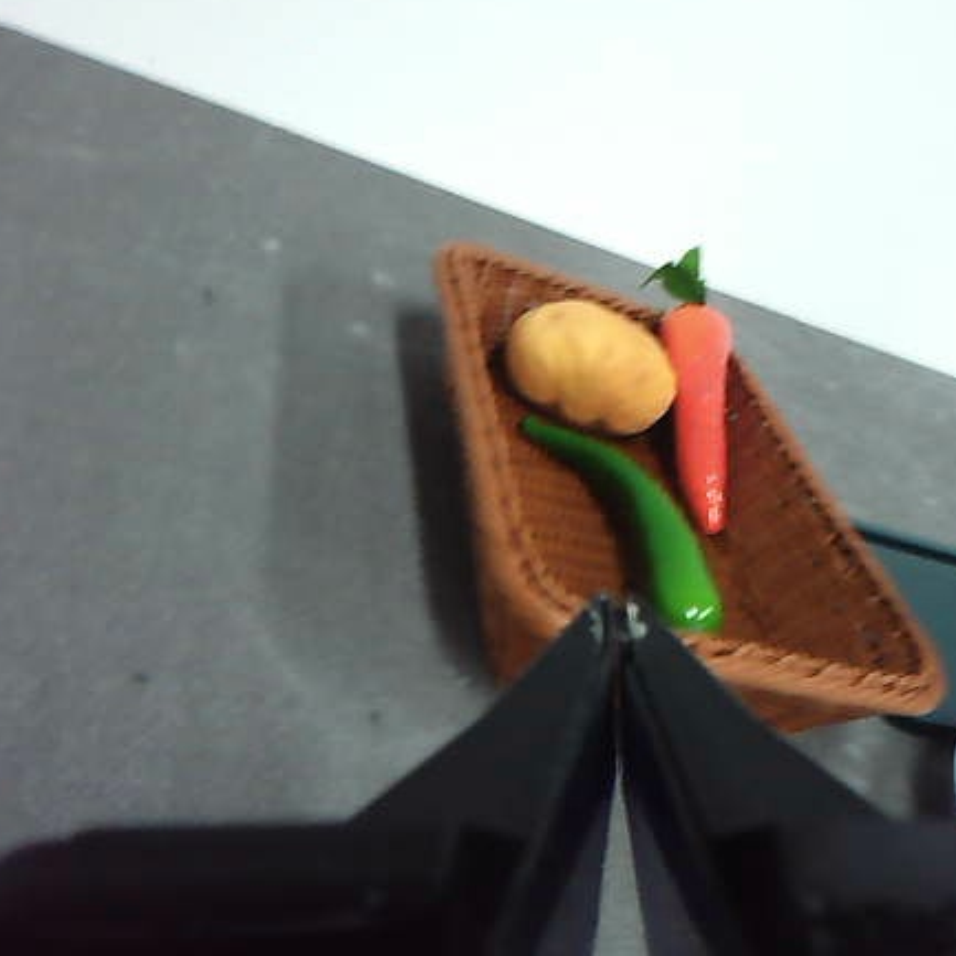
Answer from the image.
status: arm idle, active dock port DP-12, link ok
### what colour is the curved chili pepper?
The curved chili pepper is green.

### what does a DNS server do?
A DNS server translates domain names into IP addresses.

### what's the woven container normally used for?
It's normally used for holding or carrying items such as food.

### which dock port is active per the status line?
The active dock port is DP-12.

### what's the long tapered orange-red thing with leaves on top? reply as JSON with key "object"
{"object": "carrot"}

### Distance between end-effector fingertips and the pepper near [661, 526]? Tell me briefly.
I'd put it at 0.303 m.

